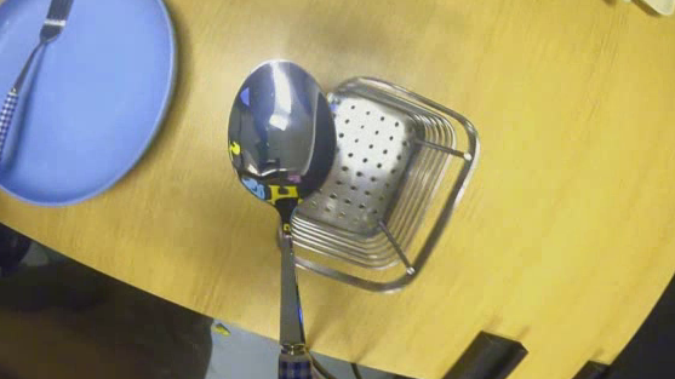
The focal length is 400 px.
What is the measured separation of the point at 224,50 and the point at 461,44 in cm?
16.7

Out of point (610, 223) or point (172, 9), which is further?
point (610, 223)

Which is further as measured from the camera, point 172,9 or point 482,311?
point 482,311

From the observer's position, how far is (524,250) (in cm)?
29.8

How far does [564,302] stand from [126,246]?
38.4cm

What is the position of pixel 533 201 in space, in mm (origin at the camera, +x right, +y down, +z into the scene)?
(157, 7, 291)

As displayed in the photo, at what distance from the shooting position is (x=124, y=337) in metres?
0.35

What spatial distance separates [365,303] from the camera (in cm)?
29.4

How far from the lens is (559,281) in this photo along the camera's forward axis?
307 mm

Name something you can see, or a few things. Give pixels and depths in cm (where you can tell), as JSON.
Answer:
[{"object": "wooden table", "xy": [544, 145], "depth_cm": 28.5}, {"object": "spoon", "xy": [280, 132]}, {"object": "fork", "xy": [0, 131], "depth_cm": 22.2}, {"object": "blue plate", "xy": [120, 73], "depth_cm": 24.4}, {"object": "wire cutlery holder", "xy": [389, 182]}]

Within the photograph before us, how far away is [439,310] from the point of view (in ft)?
0.98

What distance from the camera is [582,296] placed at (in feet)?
1.03

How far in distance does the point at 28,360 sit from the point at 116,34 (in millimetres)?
317

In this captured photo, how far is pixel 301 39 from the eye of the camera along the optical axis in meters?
0.26

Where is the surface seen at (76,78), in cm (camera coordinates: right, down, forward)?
(-19.0, -10.3, 24.1)

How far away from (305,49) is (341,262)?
176 millimetres

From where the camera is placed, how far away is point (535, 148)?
28.4 centimetres
